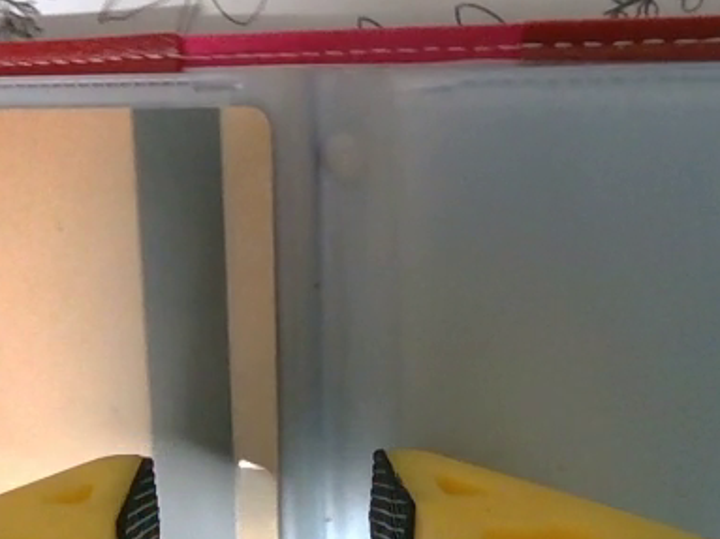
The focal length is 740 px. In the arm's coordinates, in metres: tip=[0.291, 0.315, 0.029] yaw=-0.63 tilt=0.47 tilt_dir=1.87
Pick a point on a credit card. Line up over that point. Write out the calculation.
Credit card: at (53, 301)
Going straight down, the gripper lands at: (283, 459)
Error right in the picture ≈ -0.036 m
Error up in the picture ≈ 0.019 m
Picture right, in the arm's axes = (cos(yaw), sin(yaw)) = (cos(-0.63), sin(-0.63)) = (0.808, -0.589)
Picture up, in the arm's axes = (-sin(yaw), cos(yaw)) = (0.589, 0.808)
Move = error right × picture right + error up × picture up = -0.036 × (0.808, -0.589) + 0.019 × (0.589, 0.808) = (-0.018, 0.037) m
New position = tip + move = (0.291, 0.315) + (-0.018, 0.037) = (0.273, 0.352) m
Distance to move = √((-0.018)² + 0.037²) = 0.041 m
Lined up to begin with (within 0.02 m)? 0.041 ≥ 0.02, so no
